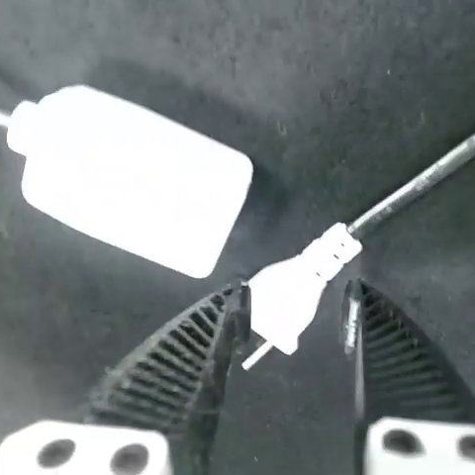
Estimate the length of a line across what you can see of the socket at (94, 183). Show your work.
True span: about 3.4 cm
Opposite edges: (74, 229), (132, 103)
Apparent span = sqrt((132 - 74)^2 + (229 - 103)^2) = 139 px
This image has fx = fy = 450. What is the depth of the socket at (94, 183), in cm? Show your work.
Distance = focal length * true span / apparent span = 450 * 3.4 / 139 = 11.0 cm
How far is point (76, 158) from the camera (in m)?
0.103
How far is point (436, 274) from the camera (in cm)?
13.3
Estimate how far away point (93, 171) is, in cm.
10.4
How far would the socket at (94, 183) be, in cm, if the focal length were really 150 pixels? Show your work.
Distance = focal length * true span / apparent span = 150 * 3.4 / 139 = 3.7 cm
